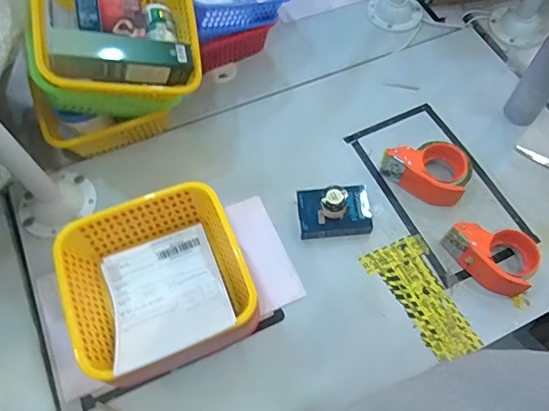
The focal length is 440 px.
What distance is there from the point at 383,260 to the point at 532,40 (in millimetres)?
653

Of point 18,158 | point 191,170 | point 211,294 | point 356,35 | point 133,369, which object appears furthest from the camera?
point 356,35

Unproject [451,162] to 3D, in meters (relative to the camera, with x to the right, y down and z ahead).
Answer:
(0.319, -0.078, 0.782)

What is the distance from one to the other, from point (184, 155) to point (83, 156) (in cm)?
17.9

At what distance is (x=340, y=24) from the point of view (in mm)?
1024

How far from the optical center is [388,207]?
0.78 metres

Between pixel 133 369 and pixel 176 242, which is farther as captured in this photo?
pixel 176 242

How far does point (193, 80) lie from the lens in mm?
734

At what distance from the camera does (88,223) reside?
0.63 m

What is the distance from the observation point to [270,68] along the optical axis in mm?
964

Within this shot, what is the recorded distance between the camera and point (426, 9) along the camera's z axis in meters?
1.03

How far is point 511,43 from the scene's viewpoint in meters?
0.99

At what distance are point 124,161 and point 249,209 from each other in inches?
10.23

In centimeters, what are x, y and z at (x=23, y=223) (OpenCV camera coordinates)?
(-42.7, 3.2, 79.7)

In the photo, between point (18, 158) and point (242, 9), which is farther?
point (242, 9)

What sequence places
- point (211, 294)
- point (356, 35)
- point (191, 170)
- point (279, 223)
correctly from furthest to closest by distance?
point (356, 35) → point (191, 170) → point (279, 223) → point (211, 294)

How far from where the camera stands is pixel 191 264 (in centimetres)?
66.7

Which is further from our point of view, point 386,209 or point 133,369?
point 386,209

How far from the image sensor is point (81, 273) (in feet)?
2.07

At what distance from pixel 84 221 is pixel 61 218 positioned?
194mm

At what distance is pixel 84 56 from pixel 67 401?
0.49 m

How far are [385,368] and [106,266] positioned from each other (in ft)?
1.45

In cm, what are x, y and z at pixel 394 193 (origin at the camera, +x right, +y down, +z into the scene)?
(22.0, -2.2, 79.7)
